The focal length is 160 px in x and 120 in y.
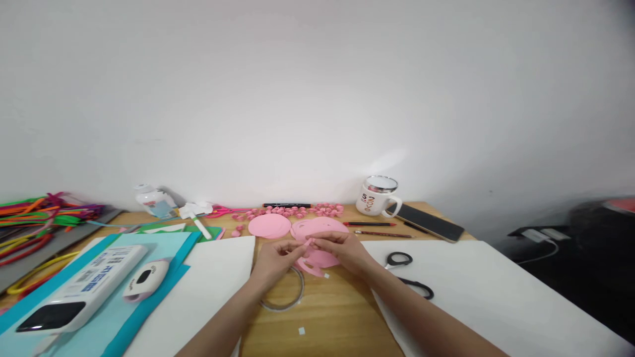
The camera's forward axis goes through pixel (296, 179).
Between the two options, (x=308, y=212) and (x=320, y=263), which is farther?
(x=308, y=212)

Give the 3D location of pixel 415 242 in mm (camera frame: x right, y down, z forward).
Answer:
(268, 188, 356)

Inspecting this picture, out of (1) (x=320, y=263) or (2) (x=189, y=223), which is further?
(2) (x=189, y=223)

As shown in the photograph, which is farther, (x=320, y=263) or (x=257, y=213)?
(x=257, y=213)

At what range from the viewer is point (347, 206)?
1.567 feet

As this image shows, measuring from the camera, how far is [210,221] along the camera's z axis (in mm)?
436

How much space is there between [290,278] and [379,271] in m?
0.160

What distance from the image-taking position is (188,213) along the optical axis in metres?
0.448

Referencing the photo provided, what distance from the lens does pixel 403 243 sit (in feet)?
1.161

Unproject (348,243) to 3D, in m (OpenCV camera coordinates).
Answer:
(0.095, 0.157, 0.293)

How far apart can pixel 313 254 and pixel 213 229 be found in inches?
10.03

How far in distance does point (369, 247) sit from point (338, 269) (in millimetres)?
94

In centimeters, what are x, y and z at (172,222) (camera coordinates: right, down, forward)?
(-33.6, 15.2, 42.8)

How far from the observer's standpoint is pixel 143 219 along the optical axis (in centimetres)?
45.5

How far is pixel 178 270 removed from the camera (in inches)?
11.73

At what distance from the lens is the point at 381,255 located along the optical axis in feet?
1.060

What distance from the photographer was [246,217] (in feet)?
1.441

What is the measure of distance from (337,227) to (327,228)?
0.087ft

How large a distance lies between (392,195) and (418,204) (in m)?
0.181

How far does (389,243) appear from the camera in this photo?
0.354 metres

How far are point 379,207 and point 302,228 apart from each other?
0.711ft
